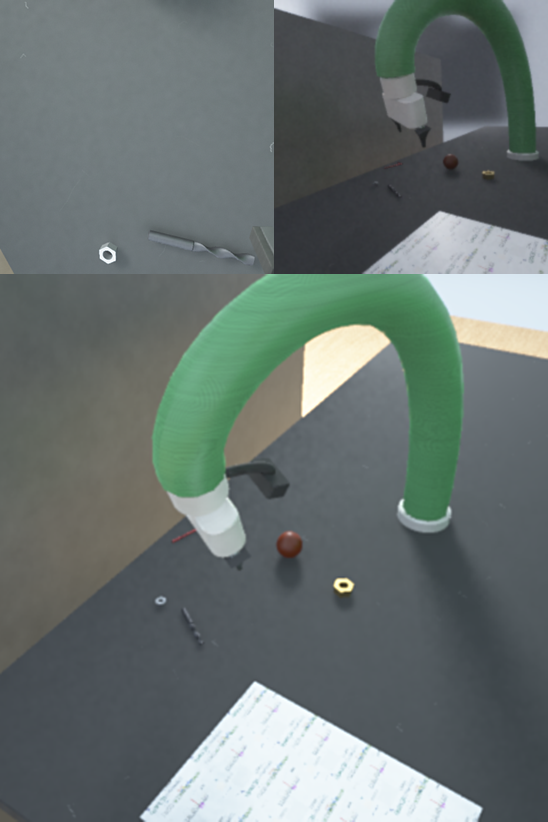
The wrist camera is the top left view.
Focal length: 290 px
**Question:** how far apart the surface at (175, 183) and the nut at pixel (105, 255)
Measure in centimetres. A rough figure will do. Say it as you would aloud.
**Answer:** eight centimetres

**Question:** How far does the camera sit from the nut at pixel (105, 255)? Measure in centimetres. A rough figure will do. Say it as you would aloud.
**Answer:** twenty-three centimetres

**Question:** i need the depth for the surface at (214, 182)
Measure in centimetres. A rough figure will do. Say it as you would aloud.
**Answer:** twenty centimetres

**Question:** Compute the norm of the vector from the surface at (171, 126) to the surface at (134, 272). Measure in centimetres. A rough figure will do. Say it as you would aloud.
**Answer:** twelve centimetres

